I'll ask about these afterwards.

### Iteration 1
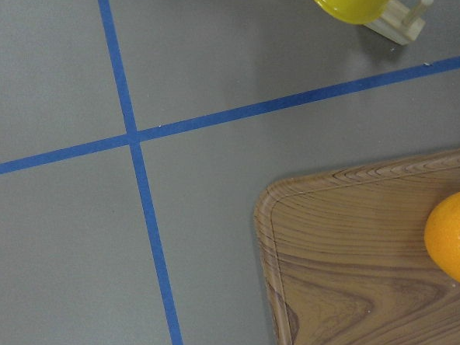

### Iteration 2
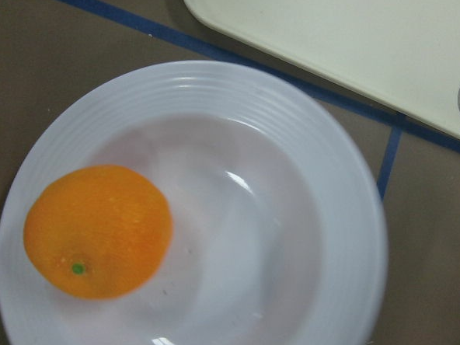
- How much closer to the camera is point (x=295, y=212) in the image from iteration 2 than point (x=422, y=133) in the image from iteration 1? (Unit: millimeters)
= 53
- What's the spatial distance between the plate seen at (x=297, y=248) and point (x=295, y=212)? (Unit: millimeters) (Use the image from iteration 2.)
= 26
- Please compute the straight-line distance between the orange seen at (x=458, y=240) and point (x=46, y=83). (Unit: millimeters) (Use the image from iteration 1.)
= 369
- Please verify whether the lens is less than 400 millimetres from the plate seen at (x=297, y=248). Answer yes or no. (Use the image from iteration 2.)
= Yes
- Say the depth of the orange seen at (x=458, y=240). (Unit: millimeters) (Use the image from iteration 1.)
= 248
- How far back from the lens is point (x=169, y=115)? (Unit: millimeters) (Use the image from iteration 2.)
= 233
